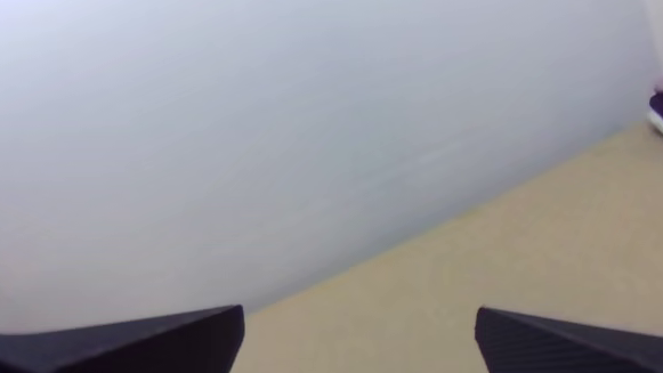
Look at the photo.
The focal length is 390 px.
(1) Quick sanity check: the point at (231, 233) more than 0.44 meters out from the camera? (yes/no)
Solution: Yes.
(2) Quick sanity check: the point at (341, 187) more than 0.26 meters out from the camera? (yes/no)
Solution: Yes.
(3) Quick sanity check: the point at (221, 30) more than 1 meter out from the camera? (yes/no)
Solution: No.
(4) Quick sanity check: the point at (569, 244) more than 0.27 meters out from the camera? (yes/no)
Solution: Yes.
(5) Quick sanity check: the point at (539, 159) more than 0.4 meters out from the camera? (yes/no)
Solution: Yes.
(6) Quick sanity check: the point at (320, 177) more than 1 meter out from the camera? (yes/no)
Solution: No.
